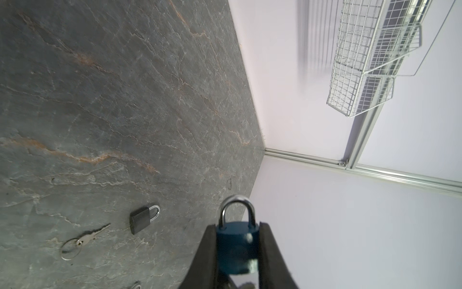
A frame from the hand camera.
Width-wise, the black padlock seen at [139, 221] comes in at 37 millimetres.
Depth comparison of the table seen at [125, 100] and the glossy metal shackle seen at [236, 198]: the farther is the table.
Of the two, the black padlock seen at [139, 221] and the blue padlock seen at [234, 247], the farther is the black padlock.
